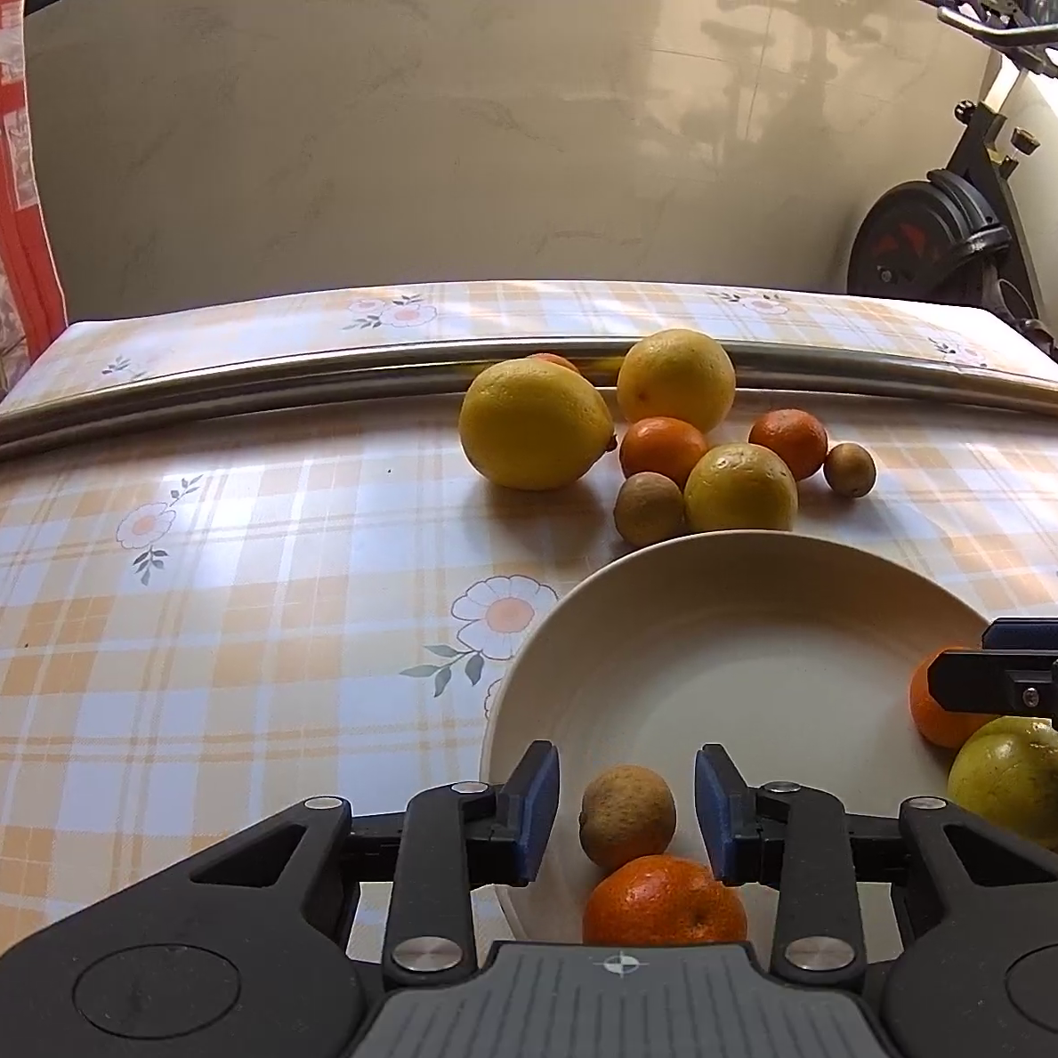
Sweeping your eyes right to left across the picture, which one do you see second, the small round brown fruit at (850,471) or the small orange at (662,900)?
The small orange

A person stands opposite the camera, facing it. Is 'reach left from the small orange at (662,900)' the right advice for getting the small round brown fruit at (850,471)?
Yes

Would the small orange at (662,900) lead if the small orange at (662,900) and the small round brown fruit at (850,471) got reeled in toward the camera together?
Yes

